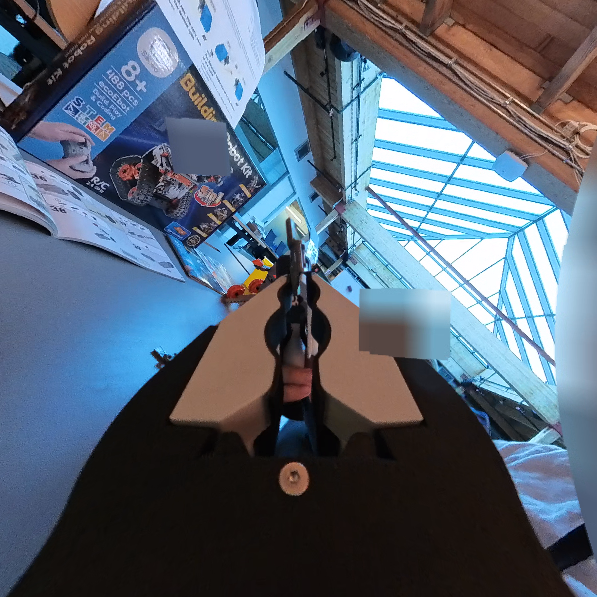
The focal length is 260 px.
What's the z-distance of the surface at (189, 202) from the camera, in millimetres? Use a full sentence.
The distance from the camera to the surface at (189, 202) is 488 millimetres.

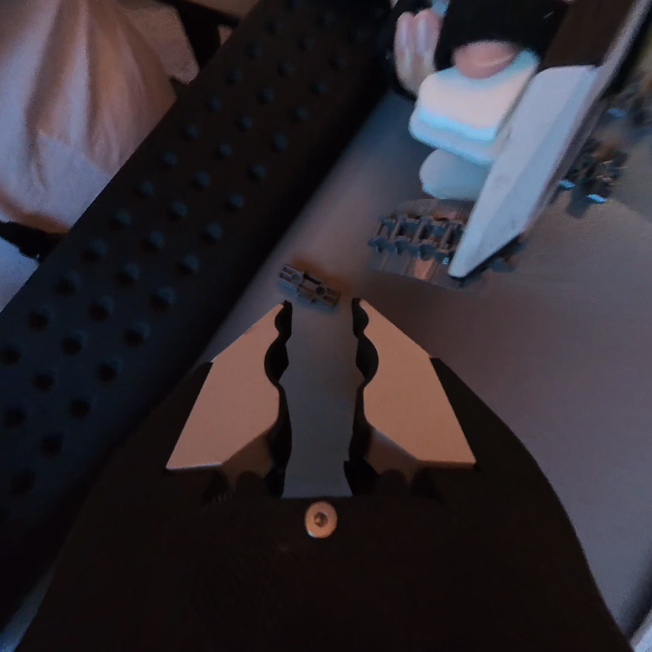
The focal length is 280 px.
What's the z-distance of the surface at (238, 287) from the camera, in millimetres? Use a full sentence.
The distance from the camera to the surface at (238, 287) is 160 millimetres.

